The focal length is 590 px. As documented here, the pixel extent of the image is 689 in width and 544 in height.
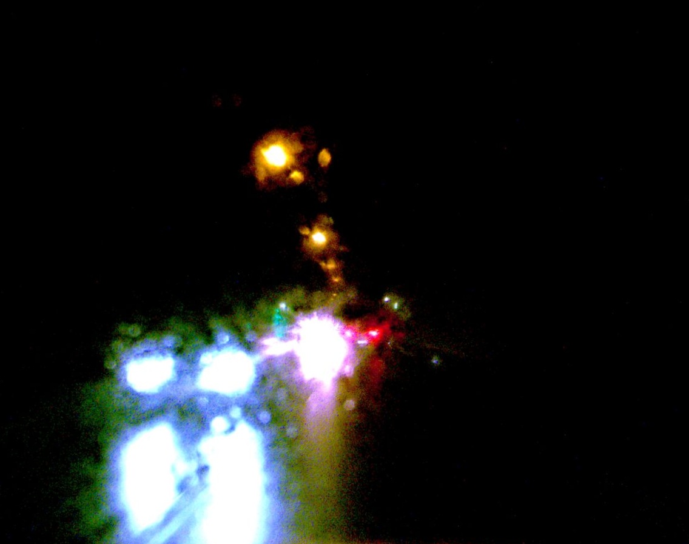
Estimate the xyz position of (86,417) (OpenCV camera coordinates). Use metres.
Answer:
(-4.47, 2.50, 10.20)

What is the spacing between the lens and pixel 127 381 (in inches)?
606

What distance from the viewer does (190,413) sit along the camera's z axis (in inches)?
492

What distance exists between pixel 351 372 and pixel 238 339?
16.4 m

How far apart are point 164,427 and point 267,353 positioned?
2.61 metres

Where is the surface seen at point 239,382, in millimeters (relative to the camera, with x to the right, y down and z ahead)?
(-2311, 2398, 12836)

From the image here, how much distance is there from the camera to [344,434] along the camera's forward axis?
8.13 metres

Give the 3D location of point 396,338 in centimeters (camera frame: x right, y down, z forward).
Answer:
(256, 324, 2885)

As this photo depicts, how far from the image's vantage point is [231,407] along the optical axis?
12477 mm

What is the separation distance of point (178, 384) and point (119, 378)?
3553 mm

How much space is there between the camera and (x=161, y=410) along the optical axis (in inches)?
488

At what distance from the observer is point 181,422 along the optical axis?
12.3 m

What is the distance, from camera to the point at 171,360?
12.6m

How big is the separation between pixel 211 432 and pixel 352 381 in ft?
54.5

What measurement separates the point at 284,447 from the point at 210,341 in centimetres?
559

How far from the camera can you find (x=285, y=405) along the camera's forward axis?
1085 centimetres

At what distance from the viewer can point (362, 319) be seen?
2898cm
